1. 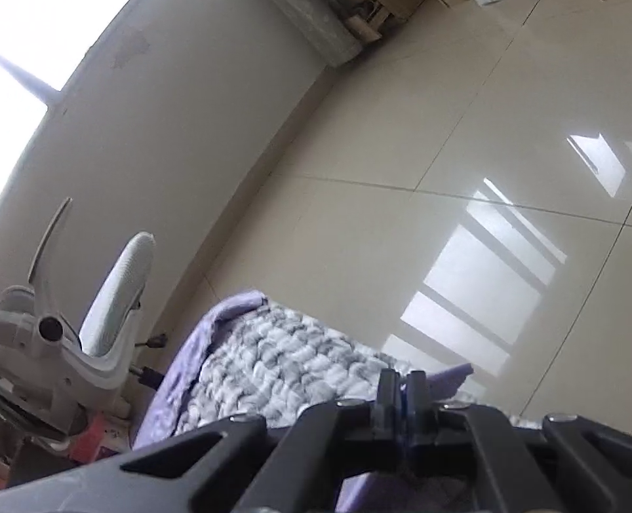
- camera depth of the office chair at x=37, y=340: 0.8 m
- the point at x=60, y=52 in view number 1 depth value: 2.0 m
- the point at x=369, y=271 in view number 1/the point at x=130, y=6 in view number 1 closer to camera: the point at x=369, y=271 in view number 1
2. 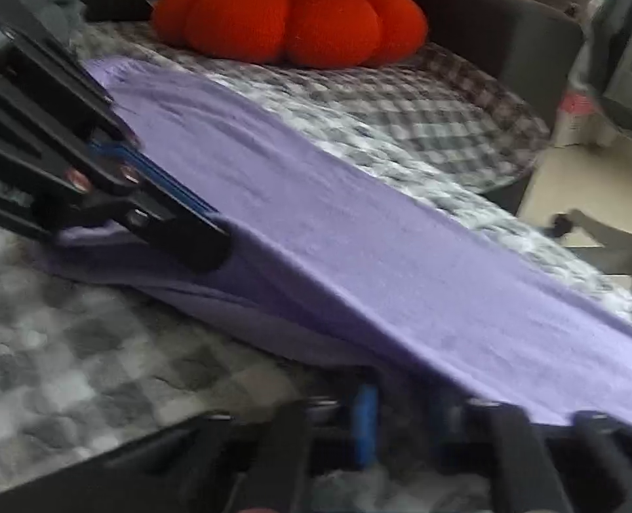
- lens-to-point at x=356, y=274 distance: 0.2 m
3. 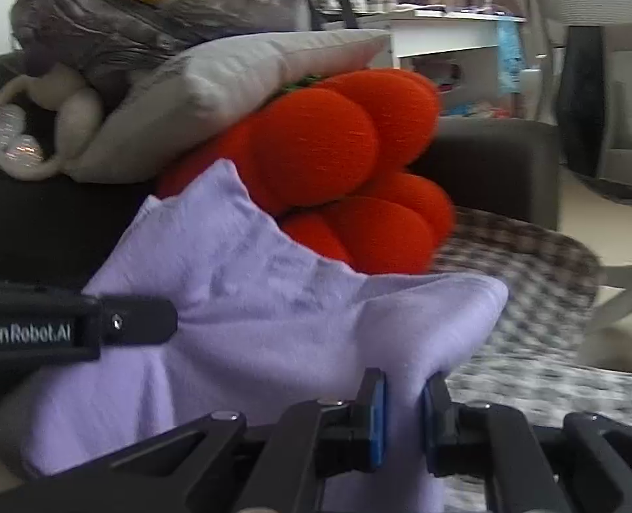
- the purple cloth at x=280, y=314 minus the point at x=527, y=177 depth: -0.4 m
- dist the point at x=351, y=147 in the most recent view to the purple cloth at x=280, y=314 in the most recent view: 0.3 m
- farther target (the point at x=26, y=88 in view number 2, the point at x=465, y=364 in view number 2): the point at x=465, y=364 in view number 2
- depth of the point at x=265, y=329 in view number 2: 0.2 m
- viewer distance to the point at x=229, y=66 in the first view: 2.2 m
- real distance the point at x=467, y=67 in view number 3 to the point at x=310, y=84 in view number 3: 1.5 m
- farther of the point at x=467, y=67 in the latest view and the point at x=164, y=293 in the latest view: the point at x=467, y=67 in the latest view
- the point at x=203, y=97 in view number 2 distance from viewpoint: 0.3 m
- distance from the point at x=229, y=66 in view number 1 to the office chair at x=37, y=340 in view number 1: 1.7 m
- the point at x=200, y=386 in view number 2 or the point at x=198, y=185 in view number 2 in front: the point at x=200, y=386 in view number 2
